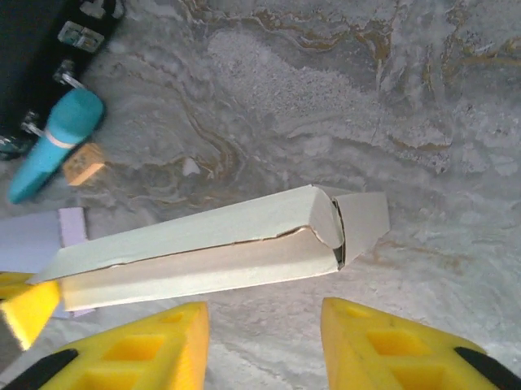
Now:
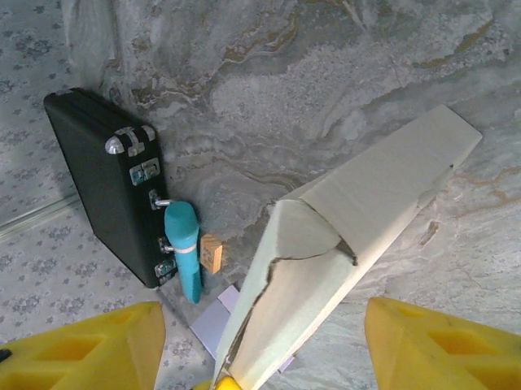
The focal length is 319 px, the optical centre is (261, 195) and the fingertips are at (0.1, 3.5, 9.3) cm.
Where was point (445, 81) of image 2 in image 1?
[399, 161]
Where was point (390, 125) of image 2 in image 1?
[343, 164]
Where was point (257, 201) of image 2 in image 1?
[181, 149]
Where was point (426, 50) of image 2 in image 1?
[403, 134]
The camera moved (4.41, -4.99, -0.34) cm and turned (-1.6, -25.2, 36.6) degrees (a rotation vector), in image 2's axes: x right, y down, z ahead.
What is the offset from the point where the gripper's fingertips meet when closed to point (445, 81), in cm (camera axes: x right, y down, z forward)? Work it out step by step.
Match in image 1: (399, 161)
Lens distortion: small
Corrected for the turn = (399, 161) rotated by (1.6, 25.2, -36.6) degrees = (533, -16)
Disparity in y = -16 − 81 = -97 px
Pixels from centre = -16 − 195 = -211 px
Depth = (focal length × move down − pixels from centre × move ahead) ÷ disparity = (319 × (-4.99) − (-211) × (-0.34)) ÷ (-97) = (-1591.81 − 71.74) ÷ (-97) = -1663.55 ÷ (-97) = 17.1 cm
Right of the camera ≈ 10.0 cm
Down from the camera ≈ -6.2 cm
From the fingertips = (right, down, depth) − fingertips = (10.0, -6.2, 17.1) − (0.1, 3.5, 9.3) = (9.9, -9.7, 7.8) cm
Between the fingers? no
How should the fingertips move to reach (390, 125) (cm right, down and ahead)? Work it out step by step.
Match in image 1: (343, 164)
Lens distortion: small
Corrected for the turn = (343, 164) rotated by (1.6, 25.2, -36.6) degrees = (463, 45)
Disparity in y = 45 − 125 = -80 px
Pixels from centre = 45 − 195 = -150 px
Depth = (focal length × move down − pixels from centre × move ahead) ÷ disparity = (319 × (-4.99) − (-150) × (-0.34)) ÷ (-80) = (-1591.81 − 51) ÷ (-80) = -1642.81 ÷ (-80) = 20.5 cm
Right of the camera = (x − centre x) × depth ÷ focal length = (390 − 261) × 20.5 ÷ 319 = 8.3 cm
Down from the camera = (y − centre y) × depth ÷ focal length = (125 − 195) × 20.5 ÷ 319 = -4.5 cm
From the fingertips = (right, down, depth) − fingertips = (8.3, -4.5, 20.5) − (0.1, 3.5, 9.3) = (8.2, -8.0, 11.2) cm
Between the fingers? no
